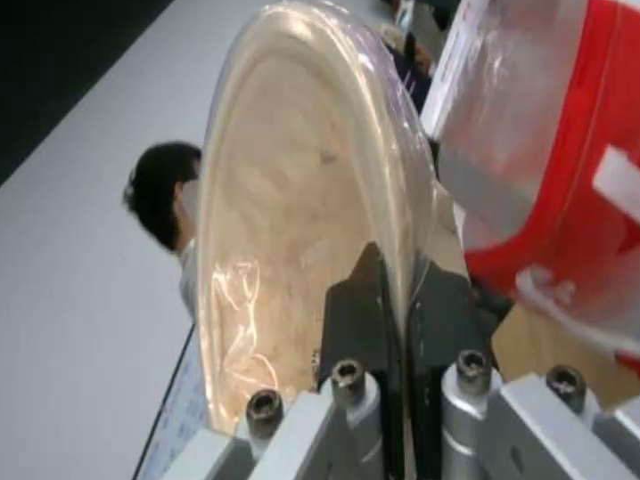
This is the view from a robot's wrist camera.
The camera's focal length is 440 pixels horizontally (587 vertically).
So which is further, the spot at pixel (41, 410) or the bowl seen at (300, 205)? spot at pixel (41, 410)
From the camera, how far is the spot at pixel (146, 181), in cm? 122
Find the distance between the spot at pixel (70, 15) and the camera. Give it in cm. 420
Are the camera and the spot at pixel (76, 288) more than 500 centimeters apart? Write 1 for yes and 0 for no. 0
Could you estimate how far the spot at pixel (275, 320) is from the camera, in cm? 20
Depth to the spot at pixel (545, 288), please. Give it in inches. 15
